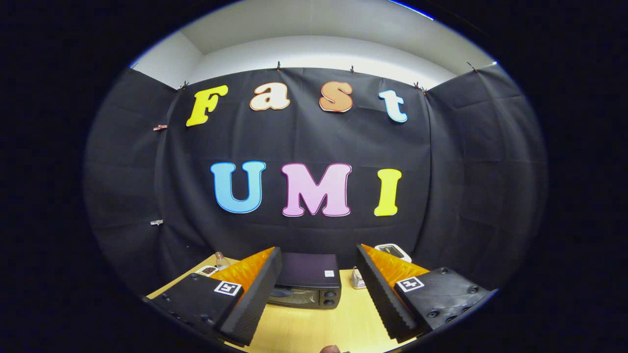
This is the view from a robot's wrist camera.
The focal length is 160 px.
(1) Where along the depth axis is the surface at 259,125, counting from the camera?
Solution: 81.8 cm
(2) How far is the toaster oven near 308,282 away from the little bottle near 221,260?
Solution: 37.0 cm
(3) Estimate the true distance between the surface at 345,81 and the surface at 275,91.
Solution: 45.7 cm
(4) What depth does the camera see the surface at 345,81 at?
Solution: 85.3 cm
(5) camera to the surface at 275,91 longer than camera to the toaster oven near 308,282?
Solution: yes
(6) Between the little bottle near 221,260 and the surface at 283,213, which is at greater depth?
Solution: the surface at 283,213
